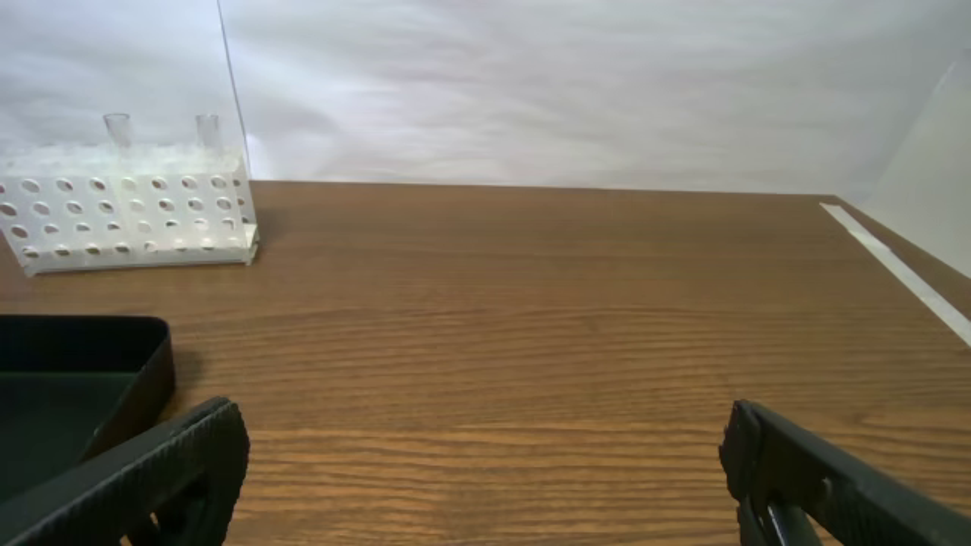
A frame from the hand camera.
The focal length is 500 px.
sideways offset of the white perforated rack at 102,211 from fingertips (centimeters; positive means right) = -33.1
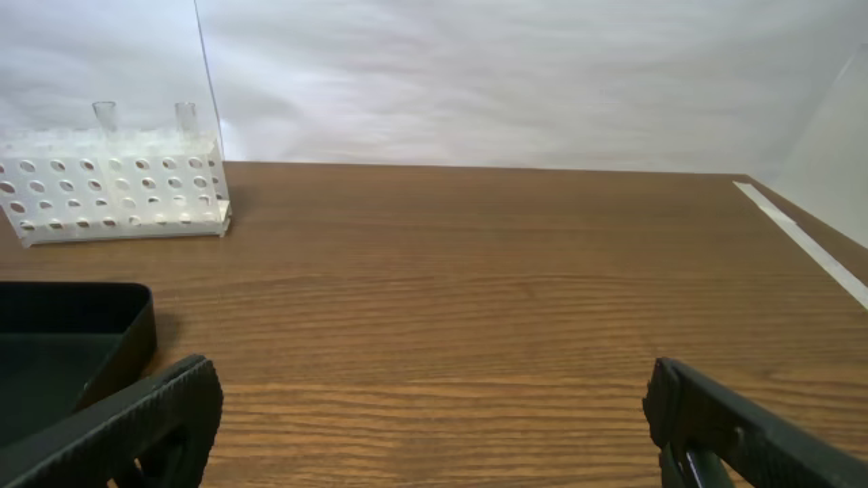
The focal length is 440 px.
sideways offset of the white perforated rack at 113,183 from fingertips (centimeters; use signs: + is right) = -31.2
